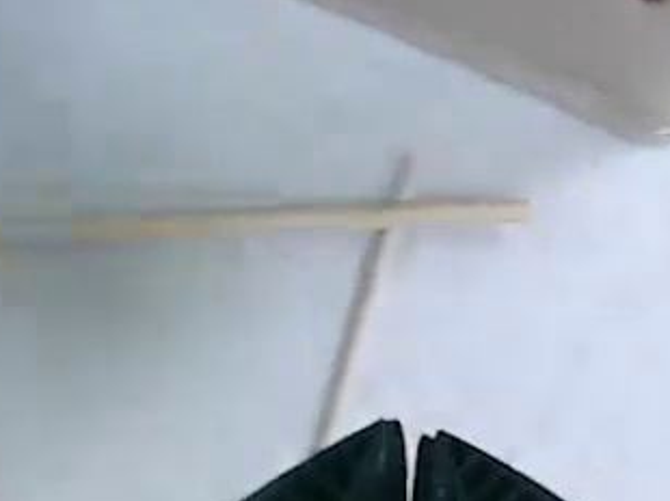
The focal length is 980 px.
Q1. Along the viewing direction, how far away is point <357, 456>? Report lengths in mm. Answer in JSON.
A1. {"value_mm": 126}

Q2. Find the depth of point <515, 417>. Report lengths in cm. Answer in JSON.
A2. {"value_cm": 25.0}

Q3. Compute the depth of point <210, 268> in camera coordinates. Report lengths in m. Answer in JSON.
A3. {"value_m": 0.265}

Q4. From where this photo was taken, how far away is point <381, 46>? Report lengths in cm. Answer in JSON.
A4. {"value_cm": 27.7}

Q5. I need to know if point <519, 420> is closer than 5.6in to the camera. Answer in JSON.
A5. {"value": false}

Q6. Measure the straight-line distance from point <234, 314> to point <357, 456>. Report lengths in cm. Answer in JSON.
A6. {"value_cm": 13.9}

